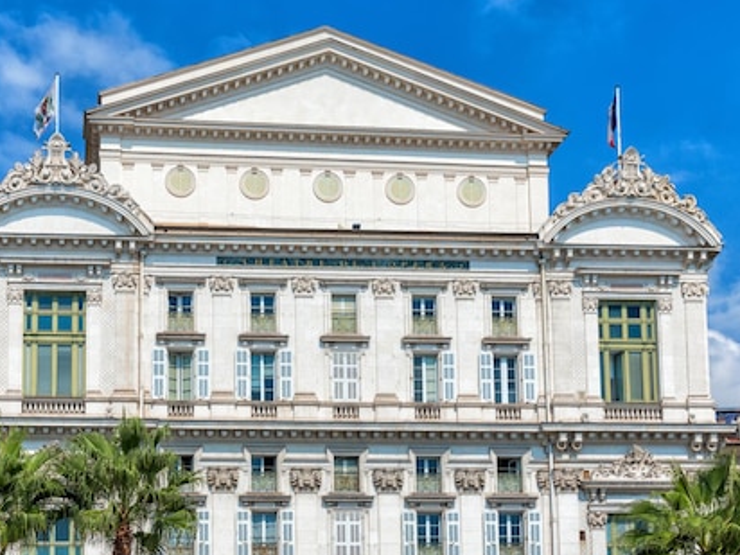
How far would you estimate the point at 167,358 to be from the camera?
79297 millimetres

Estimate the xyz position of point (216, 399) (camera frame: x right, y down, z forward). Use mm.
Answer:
(-6480, 5155, 79029)

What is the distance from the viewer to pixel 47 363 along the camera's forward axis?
257 ft

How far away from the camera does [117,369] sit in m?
78.7

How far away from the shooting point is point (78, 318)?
79.1m

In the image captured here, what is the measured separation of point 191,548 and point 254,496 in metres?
3.38

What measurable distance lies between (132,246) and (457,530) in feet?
60.0

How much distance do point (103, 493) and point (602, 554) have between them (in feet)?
85.8

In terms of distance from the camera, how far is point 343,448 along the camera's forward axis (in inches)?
3127

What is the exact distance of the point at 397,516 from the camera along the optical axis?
79087 millimetres

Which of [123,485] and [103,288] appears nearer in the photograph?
[123,485]

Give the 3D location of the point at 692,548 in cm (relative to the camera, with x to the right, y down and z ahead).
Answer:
(1133, 954, 6628)

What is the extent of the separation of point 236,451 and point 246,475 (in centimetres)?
108

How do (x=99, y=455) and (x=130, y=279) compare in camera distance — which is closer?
(x=99, y=455)

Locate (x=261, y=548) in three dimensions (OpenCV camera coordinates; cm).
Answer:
(-453, 1130, 7802)

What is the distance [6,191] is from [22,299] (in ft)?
15.1

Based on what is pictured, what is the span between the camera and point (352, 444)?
79.4 meters

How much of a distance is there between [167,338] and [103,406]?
4011 mm

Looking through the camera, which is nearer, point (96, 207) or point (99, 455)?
point (99, 455)

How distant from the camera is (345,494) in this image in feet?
258

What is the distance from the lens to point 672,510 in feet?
219
